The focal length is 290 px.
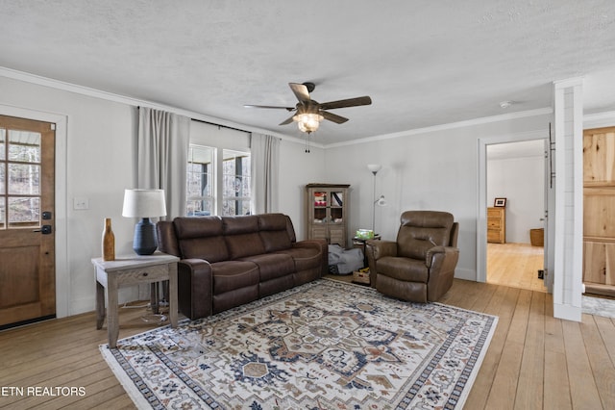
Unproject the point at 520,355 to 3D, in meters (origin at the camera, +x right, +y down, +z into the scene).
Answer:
(1.69, 1.20, 2.33)

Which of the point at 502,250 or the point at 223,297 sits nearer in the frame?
the point at 223,297

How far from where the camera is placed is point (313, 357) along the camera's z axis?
7.45 feet

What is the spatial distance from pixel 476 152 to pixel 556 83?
1539 millimetres

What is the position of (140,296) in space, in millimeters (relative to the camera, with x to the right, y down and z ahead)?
(-2054, 1130, 3605)

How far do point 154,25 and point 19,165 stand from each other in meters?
2.09

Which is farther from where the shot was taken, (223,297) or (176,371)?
(223,297)

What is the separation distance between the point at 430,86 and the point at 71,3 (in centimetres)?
310

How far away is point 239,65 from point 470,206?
12.8 ft

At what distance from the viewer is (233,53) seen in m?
2.46

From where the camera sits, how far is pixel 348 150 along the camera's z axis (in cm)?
608

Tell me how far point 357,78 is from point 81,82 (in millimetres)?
2878

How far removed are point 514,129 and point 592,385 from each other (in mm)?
3351

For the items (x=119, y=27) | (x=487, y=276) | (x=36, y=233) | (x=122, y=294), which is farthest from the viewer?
(x=487, y=276)

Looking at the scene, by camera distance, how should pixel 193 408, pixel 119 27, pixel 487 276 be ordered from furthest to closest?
1. pixel 487 276
2. pixel 119 27
3. pixel 193 408

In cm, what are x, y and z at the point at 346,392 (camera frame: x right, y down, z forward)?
(25, 119, 187)

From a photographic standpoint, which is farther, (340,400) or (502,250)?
(502,250)

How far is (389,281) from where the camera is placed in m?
3.54

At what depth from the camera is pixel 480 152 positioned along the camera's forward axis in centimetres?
447

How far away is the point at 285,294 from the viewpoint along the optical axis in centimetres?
375

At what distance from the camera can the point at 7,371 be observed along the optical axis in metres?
2.10

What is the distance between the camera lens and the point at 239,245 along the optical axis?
3996 mm

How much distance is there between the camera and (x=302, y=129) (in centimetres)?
302
